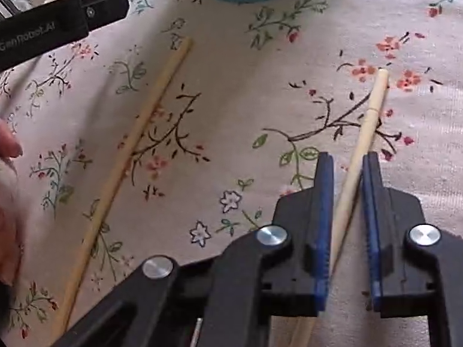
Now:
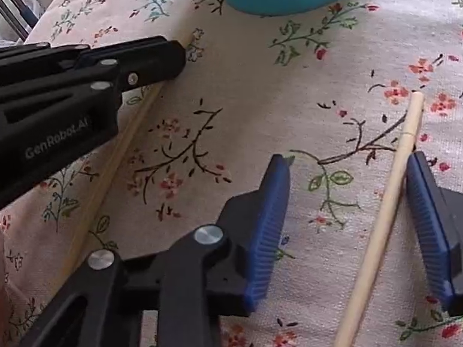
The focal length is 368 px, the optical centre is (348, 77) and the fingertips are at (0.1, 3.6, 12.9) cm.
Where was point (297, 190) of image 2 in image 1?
[269, 166]
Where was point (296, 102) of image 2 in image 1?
[269, 83]
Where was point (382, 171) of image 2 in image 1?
[348, 146]
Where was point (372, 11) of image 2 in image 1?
out of view
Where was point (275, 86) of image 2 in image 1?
[250, 69]
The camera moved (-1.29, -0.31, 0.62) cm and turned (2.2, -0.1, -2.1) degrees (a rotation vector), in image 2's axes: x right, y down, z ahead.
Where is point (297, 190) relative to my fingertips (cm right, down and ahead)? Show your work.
Match in image 1: (269, 166)
Lens distortion: small
Corrected for the turn = (269, 166) rotated by (-2.2, 0.1, 2.1) degrees = (265, 178)
Disparity in x = 265 - 297 = -32 px
Pixels from centre = 265 - 348 = -83 px
Depth = (focal length · move right - pixels from centre · move ahead) / disparity = (368 · (-1.29) - (-83) · 0.62) / (-32) = (-474.72 - (-51.46)) / (-32) = -423.26 / (-32) = 13.2 cm
Right of the camera ≈ -1.9 cm
Down from the camera ≈ 4.2 cm
From the fingertips = (right, down, depth) - fingertips = (-1.9, 4.2, 13.2) - (0.1, 3.6, 12.9) = (-2.0, 0.6, 0.3) cm
If I closed now, would that point be between the fingertips? maybe
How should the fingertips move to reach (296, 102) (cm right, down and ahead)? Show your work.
Match in image 1: (269, 83)
Lens distortion: small
Corrected for the turn = (269, 83) rotated by (-2.2, 0.1, 2.1) degrees = (269, 94)
Disparity in x = 269 - 296 = -27 px
Pixels from centre = 269 - 348 = -79 px
Depth = (focal length · move right - pixels from centre · move ahead) / disparity = (368 · (-1.29) - (-79) · 0.62) / (-27) = (-474.72 - (-48.98)) / (-27) = -425.74 / (-27) = 15.8 cm
Right of the camera = (x - centre x) · depth / focal length = (296 - 348) · 15.8 / 368 = -2.2 cm
Down from the camera = (y - centre y) · depth / focal length = (102 - 77) · 15.8 / 368 = 1.1 cm
From the fingertips = (right, down, depth) - fingertips = (-2.2, 1.1, 15.8) - (0.1, 3.6, 12.9) = (-2.3, -2.5, 2.9) cm
If I closed now, would that point be between the fingertips? no
